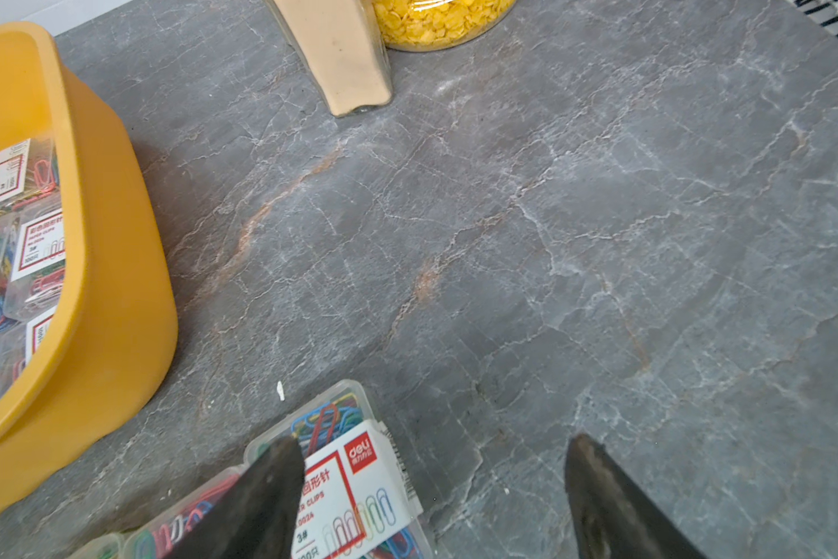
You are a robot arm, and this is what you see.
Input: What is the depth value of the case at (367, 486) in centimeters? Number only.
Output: 13.5
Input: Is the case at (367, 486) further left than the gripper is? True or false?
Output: true
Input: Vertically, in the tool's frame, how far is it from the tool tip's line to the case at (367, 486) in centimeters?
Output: down: 4.7
